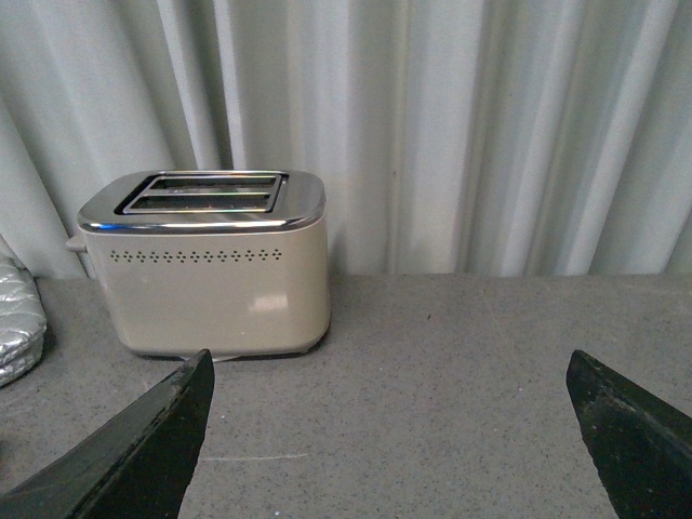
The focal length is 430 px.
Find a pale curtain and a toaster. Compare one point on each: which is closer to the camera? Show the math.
Pale curtain: pixel (488, 130), depth ≈ 60.2 cm
Toaster: pixel (211, 275), depth ≈ 43.4 cm
Depths: 43.4 < 60.2
Answer: toaster
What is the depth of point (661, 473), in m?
0.073
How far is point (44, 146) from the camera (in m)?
0.592
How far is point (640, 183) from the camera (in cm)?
62.6
